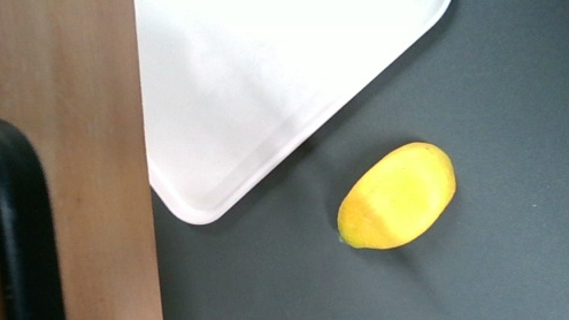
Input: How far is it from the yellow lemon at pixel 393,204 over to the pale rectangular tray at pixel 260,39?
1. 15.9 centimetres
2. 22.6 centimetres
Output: 1
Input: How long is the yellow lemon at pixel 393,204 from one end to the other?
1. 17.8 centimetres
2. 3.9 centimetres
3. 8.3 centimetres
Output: 3
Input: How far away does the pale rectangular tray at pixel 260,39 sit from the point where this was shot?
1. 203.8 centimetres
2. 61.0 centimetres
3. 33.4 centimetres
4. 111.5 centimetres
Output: 3
